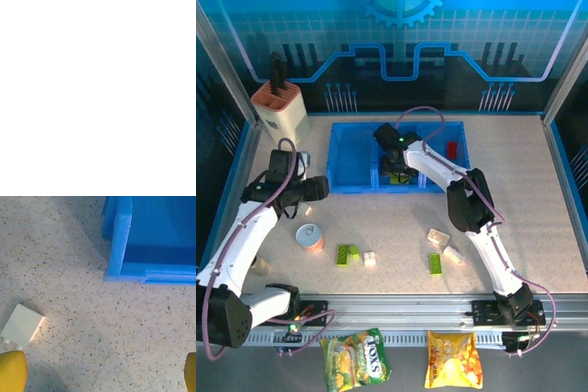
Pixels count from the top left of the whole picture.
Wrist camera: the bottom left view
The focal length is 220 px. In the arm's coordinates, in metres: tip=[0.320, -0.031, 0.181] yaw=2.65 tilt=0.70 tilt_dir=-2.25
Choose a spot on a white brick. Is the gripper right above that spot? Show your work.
White brick: at (23, 325)
Where the gripper would land: (82, 342)
Gap right in the picture ~ -0.065 m
Gap up in the picture ~ 0.017 m
Picture right, in the arm's axes = (cos(yaw), sin(yaw)) = (cos(2.65), sin(2.65)) = (-0.882, 0.472)
Picture up, in the arm's axes = (-sin(yaw), cos(yaw)) = (-0.472, -0.882)
Move = gap right * picture right + gap up * picture up = -0.065 * (-0.882, 0.472) + 0.017 * (-0.472, -0.882) = (0.049, -0.046) m
Goal = tip + move = (0.320, -0.031) + (0.049, -0.046) = (0.369, -0.077) m
Length of the move = sqrt(0.049**2 + (-0.046)**2) = 0.067 m
Lined up (within 0.02 m)? 0.067 >= 0.02, so no
